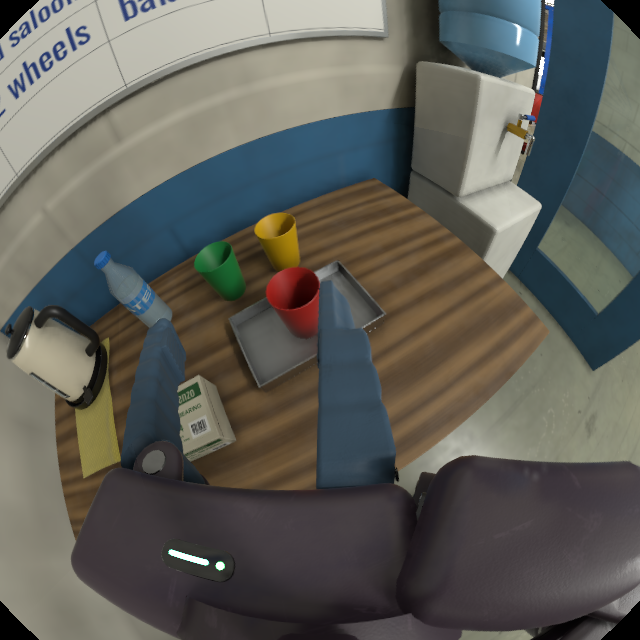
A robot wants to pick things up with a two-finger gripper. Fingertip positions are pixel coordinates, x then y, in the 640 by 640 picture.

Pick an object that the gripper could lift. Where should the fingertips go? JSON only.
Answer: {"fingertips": [[203, 288], [244, 262]]}

